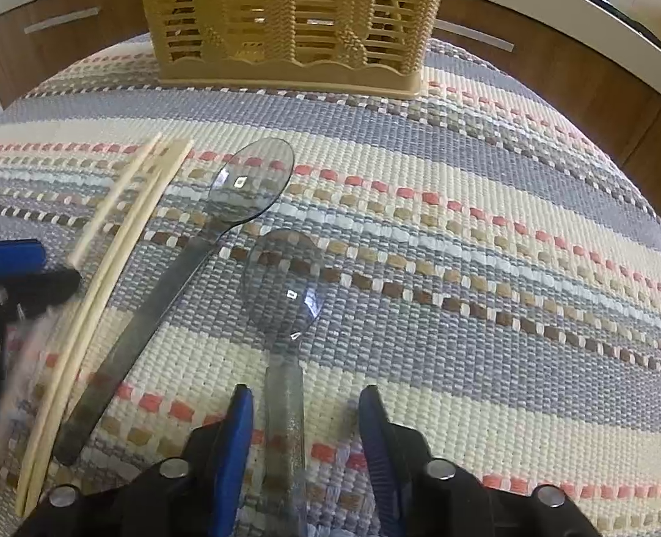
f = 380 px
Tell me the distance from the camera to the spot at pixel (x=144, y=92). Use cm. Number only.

22.6

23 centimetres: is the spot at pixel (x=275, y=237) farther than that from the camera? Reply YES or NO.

NO.

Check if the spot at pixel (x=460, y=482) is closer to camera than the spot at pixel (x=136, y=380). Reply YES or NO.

YES.

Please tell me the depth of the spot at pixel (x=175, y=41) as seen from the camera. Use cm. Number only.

20.2

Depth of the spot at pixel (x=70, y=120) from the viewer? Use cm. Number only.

21.1

